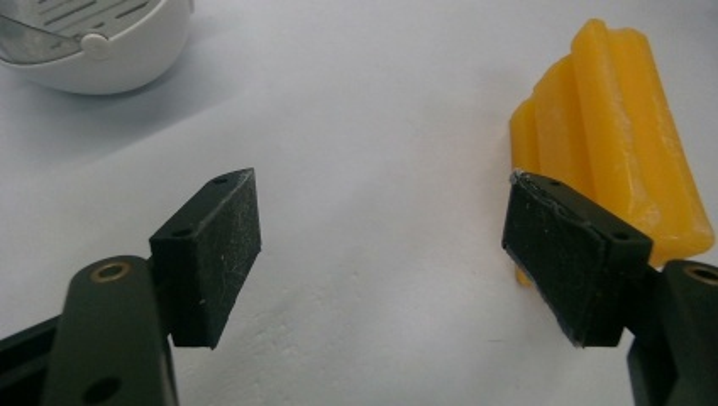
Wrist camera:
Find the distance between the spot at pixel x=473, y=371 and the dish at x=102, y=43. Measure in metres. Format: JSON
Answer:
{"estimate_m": 0.199}
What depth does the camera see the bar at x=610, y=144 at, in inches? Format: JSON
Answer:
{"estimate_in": 5.2}
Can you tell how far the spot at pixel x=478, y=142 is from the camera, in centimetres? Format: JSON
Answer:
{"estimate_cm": 20.9}
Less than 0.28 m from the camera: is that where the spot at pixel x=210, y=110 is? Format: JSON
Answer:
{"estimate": true}
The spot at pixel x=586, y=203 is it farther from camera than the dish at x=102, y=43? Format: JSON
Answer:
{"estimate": false}
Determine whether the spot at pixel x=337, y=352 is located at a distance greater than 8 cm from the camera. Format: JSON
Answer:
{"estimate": true}
